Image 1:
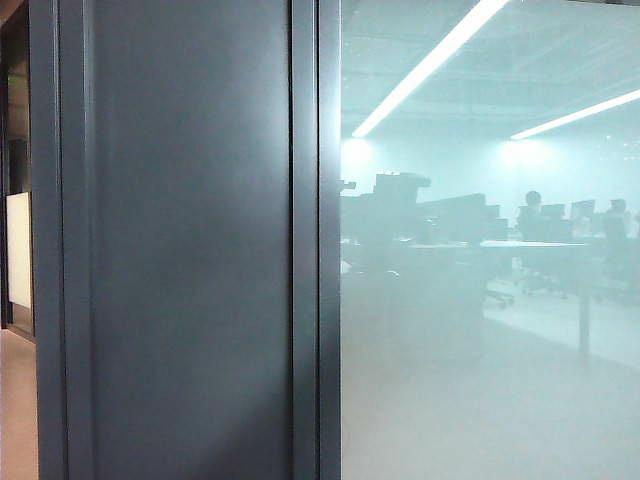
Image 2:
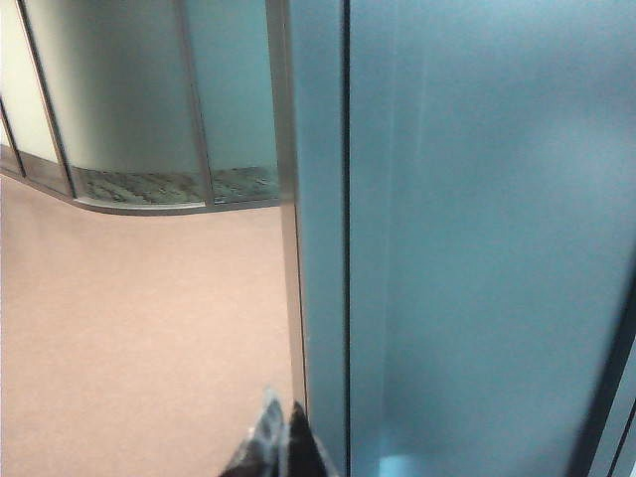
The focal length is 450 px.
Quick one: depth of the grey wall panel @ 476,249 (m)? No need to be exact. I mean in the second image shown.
0.3 m

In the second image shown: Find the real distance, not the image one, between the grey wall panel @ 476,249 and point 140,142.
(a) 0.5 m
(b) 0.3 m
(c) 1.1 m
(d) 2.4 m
d

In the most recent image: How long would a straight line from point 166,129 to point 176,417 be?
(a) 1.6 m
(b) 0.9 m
a

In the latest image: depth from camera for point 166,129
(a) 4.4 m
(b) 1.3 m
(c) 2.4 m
c

